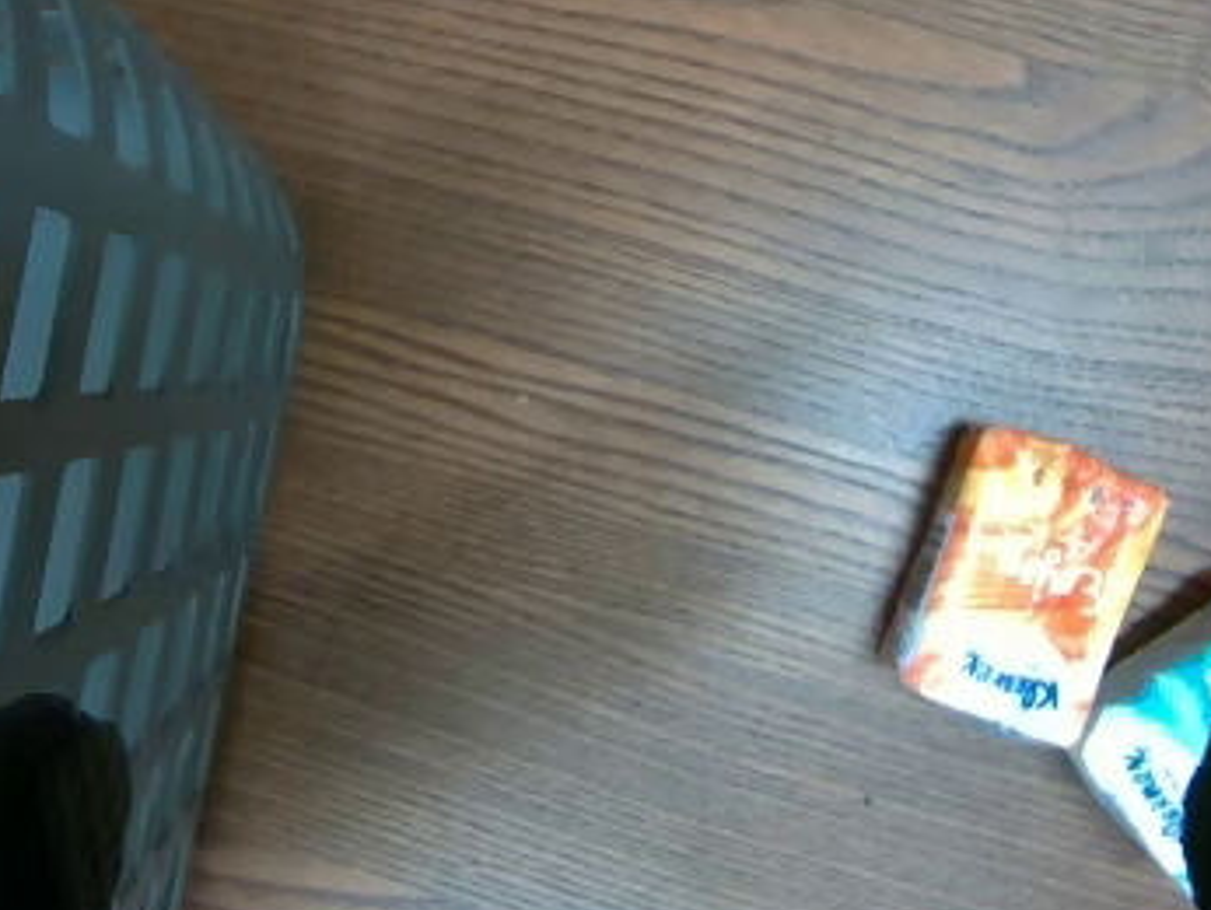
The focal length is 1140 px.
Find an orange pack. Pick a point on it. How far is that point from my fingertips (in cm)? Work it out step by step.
Where the fingertips would meet: at (633, 768), depth ≈ 9.5 cm
Orange pack: at (1048, 523), depth ≈ 30.6 cm
Forward = object depth − fingertip depth = 30.6 − 9.5 = 21.1 cm
Right of the fingertips ≈ 10.9 cm
Down from the fingertips ≈ 0.9 cm
Distance = √(forward² + right² + down²) = √(21.1² + 10.9² + 0.9²) = 23.8 cm
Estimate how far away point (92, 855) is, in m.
0.098
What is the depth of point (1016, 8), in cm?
33.4
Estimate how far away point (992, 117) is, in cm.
33.4
